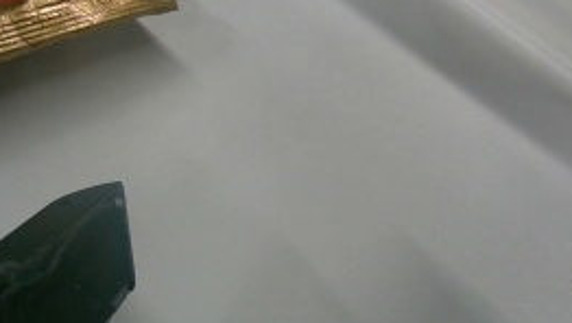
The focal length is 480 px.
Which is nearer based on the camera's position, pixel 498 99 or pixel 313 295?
pixel 313 295

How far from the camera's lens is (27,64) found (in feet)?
0.536

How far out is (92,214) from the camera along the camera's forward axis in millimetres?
77

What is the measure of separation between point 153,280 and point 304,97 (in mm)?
75

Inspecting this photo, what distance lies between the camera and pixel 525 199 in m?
0.145

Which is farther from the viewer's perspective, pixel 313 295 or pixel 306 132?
pixel 306 132

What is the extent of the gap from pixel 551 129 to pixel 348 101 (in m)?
0.071

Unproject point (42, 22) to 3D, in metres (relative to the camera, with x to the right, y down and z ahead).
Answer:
(-0.063, -0.036, 0.128)

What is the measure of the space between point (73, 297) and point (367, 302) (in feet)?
0.268

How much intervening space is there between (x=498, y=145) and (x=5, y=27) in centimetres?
14.8

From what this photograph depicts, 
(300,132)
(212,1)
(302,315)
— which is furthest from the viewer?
(212,1)

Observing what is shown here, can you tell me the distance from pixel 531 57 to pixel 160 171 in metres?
0.138

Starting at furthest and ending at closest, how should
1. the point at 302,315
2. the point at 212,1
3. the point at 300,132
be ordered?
1. the point at 212,1
2. the point at 300,132
3. the point at 302,315

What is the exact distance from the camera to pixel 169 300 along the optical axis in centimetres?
12.9

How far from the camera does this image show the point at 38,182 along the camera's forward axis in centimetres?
14.4

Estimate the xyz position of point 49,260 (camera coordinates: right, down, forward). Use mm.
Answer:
(-32, 14, 67)

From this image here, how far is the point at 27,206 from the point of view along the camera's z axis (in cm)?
14.0

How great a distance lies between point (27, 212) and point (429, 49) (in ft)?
0.466

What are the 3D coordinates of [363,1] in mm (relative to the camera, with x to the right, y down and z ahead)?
(30, -62, 182)

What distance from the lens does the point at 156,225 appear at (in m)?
0.138

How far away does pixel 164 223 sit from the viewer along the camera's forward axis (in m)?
0.139

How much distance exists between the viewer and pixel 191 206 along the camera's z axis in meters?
0.141

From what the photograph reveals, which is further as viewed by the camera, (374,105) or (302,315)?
(374,105)
